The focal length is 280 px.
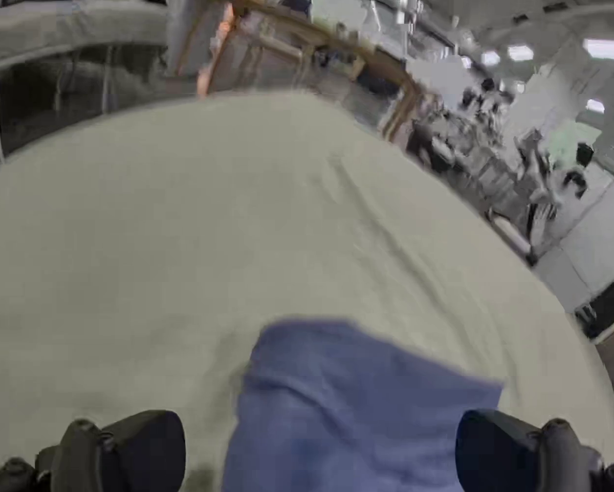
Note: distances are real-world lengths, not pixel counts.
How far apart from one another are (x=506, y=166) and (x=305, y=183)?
13.125 ft

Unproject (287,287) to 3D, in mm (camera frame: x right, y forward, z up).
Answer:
(-17, 239, -35)

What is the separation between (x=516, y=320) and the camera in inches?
17.97

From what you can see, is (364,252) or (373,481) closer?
(373,481)

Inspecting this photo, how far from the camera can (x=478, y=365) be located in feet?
0.941

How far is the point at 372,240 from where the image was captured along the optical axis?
1.191 feet

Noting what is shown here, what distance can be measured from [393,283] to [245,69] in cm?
293.8

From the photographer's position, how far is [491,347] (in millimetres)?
330

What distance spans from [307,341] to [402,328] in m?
0.116

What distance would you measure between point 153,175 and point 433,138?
3.734 meters

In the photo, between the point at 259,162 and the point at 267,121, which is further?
the point at 267,121

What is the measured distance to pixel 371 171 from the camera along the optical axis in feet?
1.901

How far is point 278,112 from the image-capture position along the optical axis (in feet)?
1.901

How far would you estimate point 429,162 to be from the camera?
3406 millimetres

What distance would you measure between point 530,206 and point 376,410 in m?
3.106

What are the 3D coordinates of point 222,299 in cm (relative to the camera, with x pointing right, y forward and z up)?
(-6.6, 20.5, -4.0)

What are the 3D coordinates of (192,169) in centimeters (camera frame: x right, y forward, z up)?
(-13.1, 29.8, 9.0)

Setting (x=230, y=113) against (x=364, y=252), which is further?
(x=230, y=113)

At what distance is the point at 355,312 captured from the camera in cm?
25.4

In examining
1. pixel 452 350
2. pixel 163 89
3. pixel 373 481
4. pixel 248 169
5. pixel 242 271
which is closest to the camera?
pixel 373 481

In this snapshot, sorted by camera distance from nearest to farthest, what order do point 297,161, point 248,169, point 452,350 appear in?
point 452,350
point 248,169
point 297,161

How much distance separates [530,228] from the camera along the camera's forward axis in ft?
7.274

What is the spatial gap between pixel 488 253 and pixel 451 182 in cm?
347.7
